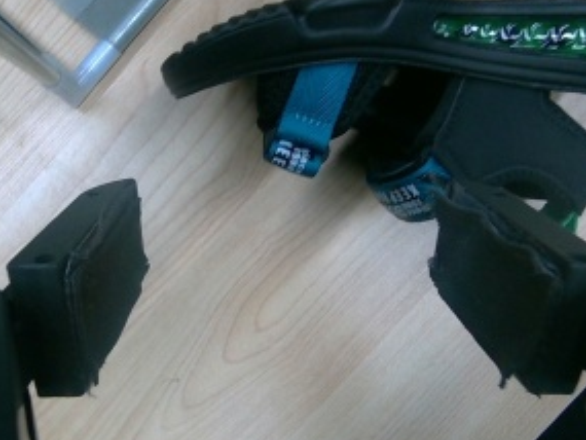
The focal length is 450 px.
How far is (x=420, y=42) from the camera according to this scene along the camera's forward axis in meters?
0.14

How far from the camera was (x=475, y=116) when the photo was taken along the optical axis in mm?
157

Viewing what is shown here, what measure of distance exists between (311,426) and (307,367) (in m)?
0.03

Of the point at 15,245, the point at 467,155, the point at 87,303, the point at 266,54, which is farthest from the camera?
the point at 15,245

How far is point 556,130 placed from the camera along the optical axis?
0.16m

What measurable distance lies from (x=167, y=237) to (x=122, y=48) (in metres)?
0.10

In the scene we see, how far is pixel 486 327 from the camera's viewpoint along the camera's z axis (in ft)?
0.30

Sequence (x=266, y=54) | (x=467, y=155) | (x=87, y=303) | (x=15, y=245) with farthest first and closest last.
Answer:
(x=15, y=245) → (x=467, y=155) → (x=266, y=54) → (x=87, y=303)

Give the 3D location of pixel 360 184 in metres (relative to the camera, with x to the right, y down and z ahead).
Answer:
(0.032, -0.017, 0.215)

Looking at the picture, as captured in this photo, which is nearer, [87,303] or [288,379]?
[87,303]

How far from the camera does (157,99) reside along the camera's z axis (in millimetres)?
214

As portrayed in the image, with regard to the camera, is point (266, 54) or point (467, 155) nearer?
point (266, 54)

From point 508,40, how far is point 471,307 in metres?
0.10

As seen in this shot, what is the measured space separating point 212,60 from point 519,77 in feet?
0.33

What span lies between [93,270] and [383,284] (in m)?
0.16

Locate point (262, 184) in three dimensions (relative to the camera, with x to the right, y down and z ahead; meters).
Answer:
(-0.015, -0.017, 0.214)

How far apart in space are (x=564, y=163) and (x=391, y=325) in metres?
0.10

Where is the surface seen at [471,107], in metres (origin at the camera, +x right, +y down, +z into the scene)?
(0.061, -0.038, 0.157)

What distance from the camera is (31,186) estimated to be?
0.690 ft

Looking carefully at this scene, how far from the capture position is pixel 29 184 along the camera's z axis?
0.690 ft

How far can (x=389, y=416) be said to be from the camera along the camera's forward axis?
21.2 centimetres

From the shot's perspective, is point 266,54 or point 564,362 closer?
point 564,362

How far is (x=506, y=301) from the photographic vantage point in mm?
86
